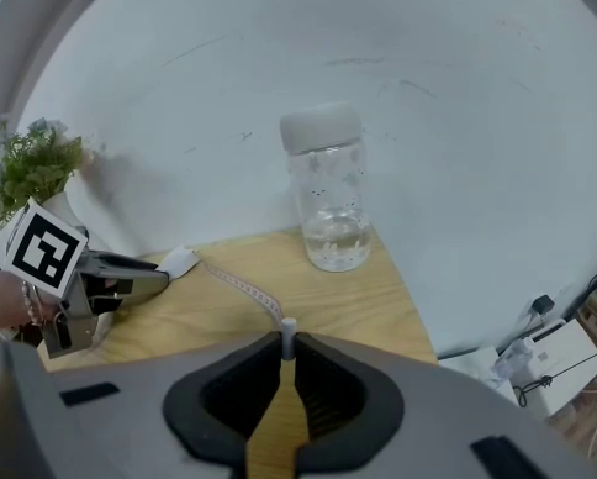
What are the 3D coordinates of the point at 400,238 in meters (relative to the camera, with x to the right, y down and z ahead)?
(0.165, -0.002, 0.282)

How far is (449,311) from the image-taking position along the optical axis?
1.133 ft

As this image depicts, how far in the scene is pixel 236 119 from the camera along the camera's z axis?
217 millimetres

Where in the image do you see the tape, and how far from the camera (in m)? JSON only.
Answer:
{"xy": [244, 288], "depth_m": 0.194}

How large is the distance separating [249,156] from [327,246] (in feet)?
0.551

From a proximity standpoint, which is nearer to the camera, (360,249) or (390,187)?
(360,249)

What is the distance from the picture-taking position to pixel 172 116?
0.699 feet

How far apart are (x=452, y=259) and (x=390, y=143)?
24.4cm

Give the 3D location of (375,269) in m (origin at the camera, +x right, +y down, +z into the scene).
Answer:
(0.077, 0.030, 0.176)

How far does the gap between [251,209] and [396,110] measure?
0.805 feet

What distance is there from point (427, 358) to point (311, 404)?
86mm

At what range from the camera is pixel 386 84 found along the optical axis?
0.184 metres

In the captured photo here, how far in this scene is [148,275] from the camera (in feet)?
0.622

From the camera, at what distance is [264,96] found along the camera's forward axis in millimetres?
203

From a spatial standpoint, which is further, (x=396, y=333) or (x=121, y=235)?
(x=121, y=235)

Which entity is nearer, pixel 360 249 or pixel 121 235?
pixel 360 249

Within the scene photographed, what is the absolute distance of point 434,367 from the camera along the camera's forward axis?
0.061 metres

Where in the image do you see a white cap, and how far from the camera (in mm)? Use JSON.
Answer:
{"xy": [321, 129], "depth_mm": 119}

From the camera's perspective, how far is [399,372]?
61 millimetres
